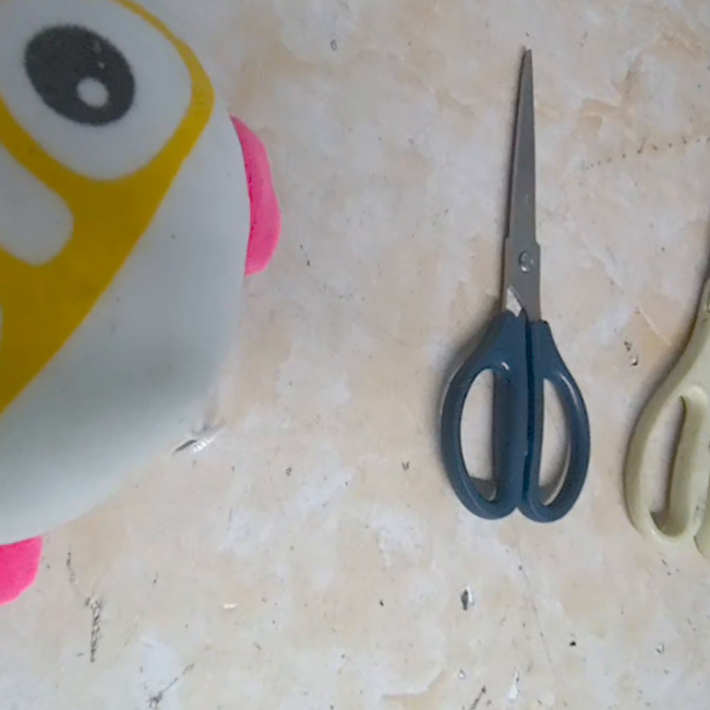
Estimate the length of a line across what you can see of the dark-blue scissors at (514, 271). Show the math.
Real size ≈ 14.2 cm
Endpoints: (514, 116), (514, 508)
Size in the image = 508 − 116 = 392 px
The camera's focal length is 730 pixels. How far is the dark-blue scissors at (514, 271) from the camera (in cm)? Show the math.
Depth = focal length × real size ÷ size in the image = 730 × 14.2 ÷ 392 = 26.4 cm
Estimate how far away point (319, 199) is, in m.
0.244
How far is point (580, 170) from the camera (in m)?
0.299
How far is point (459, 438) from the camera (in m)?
0.254
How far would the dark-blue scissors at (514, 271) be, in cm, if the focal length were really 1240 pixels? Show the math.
Depth = focal length × real size ÷ size in the image = 1240 × 14.2 ÷ 392 = 44.9 cm
